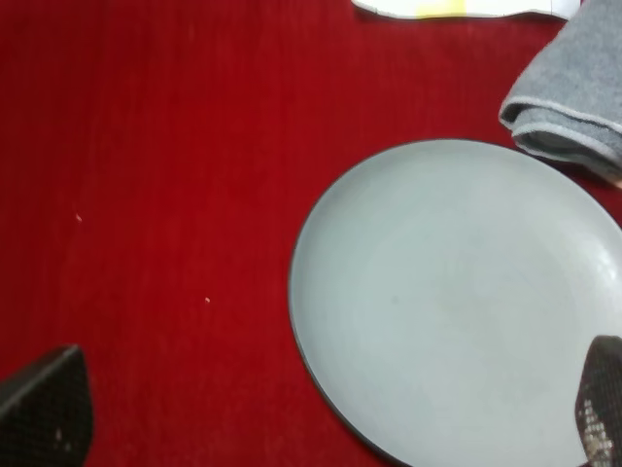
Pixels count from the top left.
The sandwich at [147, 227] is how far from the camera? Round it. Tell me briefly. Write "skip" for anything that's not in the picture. skip
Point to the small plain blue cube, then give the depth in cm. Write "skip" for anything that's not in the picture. skip
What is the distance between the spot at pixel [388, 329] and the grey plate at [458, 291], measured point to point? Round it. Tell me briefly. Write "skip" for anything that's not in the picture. From the spot at pixel [388, 329] to the grey plate at [458, 291] it is 5 centimeters.
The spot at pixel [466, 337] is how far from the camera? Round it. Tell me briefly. The spot at pixel [466, 337] appears at a camera distance of 36 centimeters.
